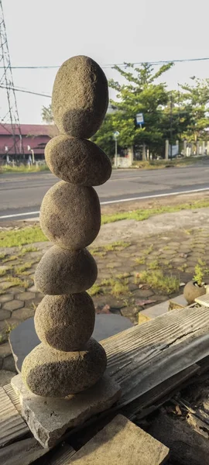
The large oval stone at (63, 370) sits 80.3 centimeters from the camera.
In this image, the depth of the bottom stone at (63, 409) is roughly 78.2 centimeters.
The camera is separated from the top stone at (80, 97) by 73.6 centimeters.
Comparing point (173, 339) with point (83, 170), the nearer to the camera is point (83, 170).
Depth-wise, of point (77, 136) and point (179, 372), the nearer is point (77, 136).
The camera's distance to the balanced stone tower comes out to 77.6 centimeters.
